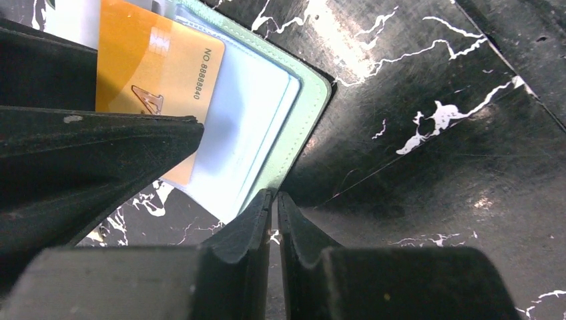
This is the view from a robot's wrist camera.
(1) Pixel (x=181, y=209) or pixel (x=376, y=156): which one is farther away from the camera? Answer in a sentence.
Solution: That's pixel (x=181, y=209).
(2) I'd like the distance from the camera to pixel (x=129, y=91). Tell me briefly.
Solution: 13.9 centimeters or so.
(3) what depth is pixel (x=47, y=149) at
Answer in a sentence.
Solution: I'd say 7.8 centimeters.
